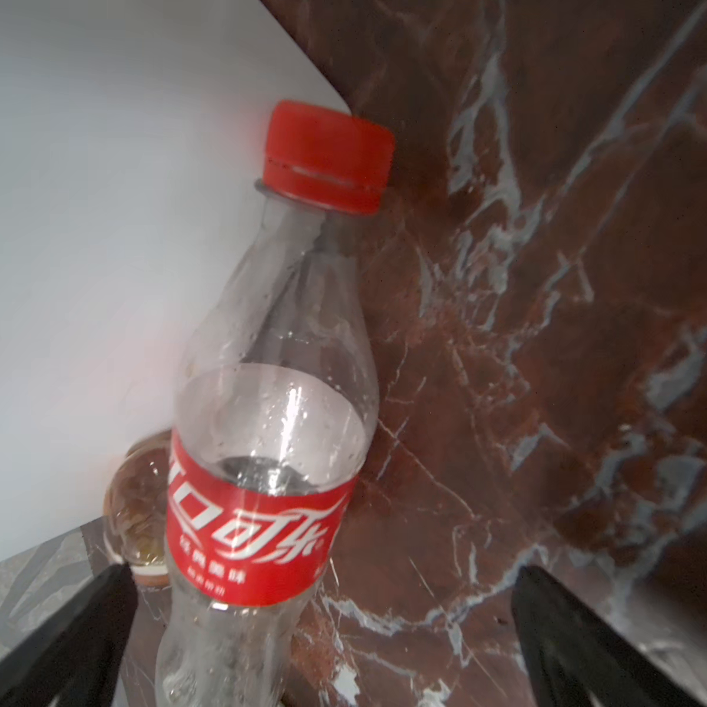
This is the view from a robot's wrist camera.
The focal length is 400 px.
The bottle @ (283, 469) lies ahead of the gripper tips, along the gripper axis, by 1.8 centimeters.
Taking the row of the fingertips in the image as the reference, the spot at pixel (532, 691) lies below it.
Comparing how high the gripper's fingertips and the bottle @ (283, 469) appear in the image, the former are lower.
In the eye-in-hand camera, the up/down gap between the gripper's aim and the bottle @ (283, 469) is 1.7 centimeters up.
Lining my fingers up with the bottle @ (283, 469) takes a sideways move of 0.8 centimeters to the left.
